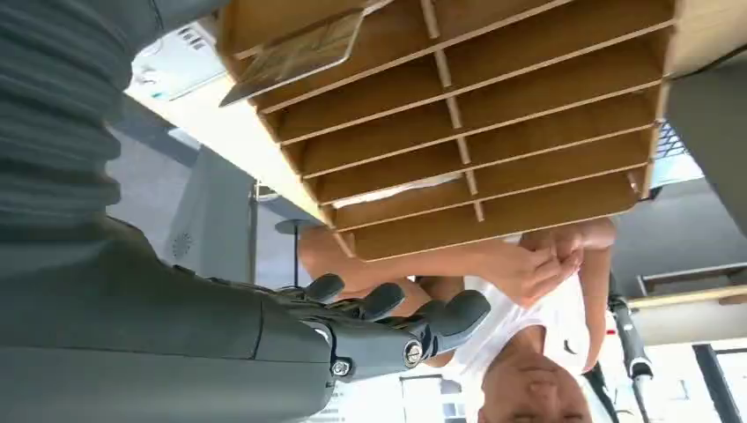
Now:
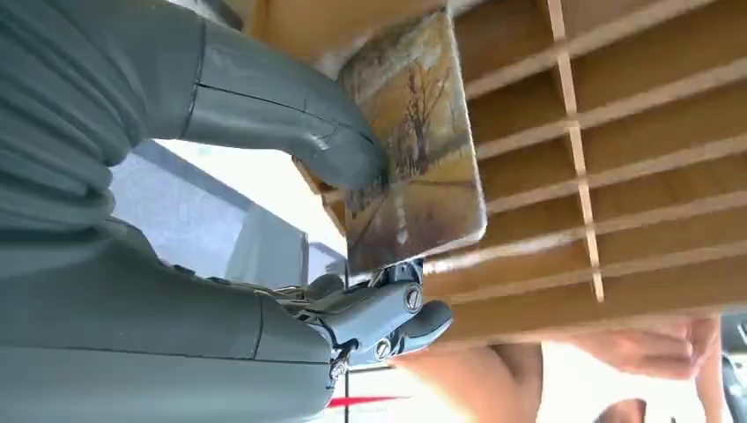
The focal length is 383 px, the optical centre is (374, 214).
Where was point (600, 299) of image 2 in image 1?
[480, 218]
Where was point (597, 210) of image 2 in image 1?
[473, 153]
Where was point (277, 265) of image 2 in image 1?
[226, 221]
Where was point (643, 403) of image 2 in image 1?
[543, 328]
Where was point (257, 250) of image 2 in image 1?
[204, 206]
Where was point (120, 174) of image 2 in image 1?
hidden
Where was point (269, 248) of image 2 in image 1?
[216, 204]
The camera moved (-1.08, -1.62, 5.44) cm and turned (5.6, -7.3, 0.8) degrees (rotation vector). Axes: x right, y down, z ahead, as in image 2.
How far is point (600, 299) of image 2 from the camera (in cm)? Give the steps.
Match in image 1: (480, 218)
Lens distortion: small
Without the rotation = (480, 218) rotated by (-5.6, 7.3, -0.8) degrees = (536, 255)
Parallax in x = 536 − 600 = -64 px
Pixels from centre = 536 − 374 = 162 px
Depth = (focal length × move right − pixels from centre × move ahead) / parallax = (383 × (-1.08) − 162 × 5.44) / (-64) = (-413.64 − 881.28) / (-64) = -1294.92 / (-64) = 20.2 cm
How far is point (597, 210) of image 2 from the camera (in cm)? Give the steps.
Match in image 1: (473, 153)
Lens distortion: small
Without the rotation = (473, 153) rotated by (-5.6, 7.3, -0.8) degrees = (525, 187)
Parallax in x = 525 − 597 = -72 px
Pixels from centre = 525 − 374 = 151 px
Depth = (focal length × move right − pixels from centre × move ahead) / parallax = (383 × (-1.08) − 151 × 5.44) / (-72) = (-413.64 − 821.44) / (-72) = -1235.08 / (-72) = 17.2 cm
